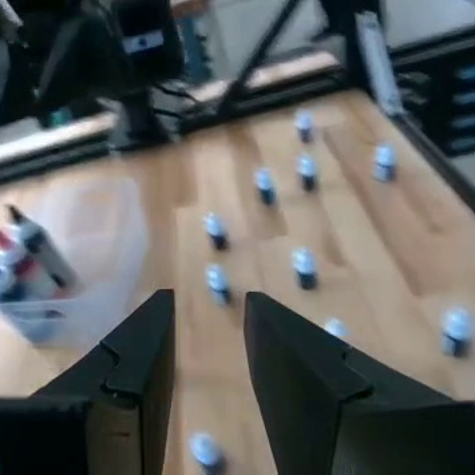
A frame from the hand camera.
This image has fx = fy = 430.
The separation between the fingertips and the white cap at (205, 448) measures 245 mm.
